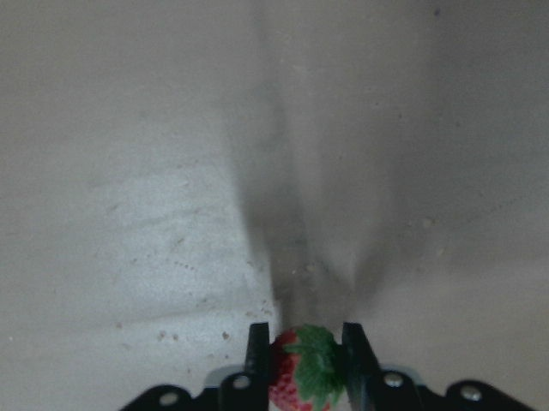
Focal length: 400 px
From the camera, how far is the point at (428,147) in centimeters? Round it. The distance between the camera and the point at (428,147) comes out to 15 cm.
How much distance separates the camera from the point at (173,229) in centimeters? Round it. The photo places the point at (173,229) at a depth of 16 cm.
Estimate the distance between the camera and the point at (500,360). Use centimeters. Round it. The point at (500,360) is at a depth of 17 cm.
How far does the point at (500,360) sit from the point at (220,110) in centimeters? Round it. The vector from the point at (220,110) to the point at (500,360) has a length of 16 cm.
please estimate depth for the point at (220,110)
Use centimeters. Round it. The point at (220,110) sits 15 cm from the camera.
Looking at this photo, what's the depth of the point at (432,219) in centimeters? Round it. The point at (432,219) lies at roughly 16 cm from the camera.
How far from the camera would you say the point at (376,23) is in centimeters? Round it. Looking through the camera, the point at (376,23) is about 14 cm away.
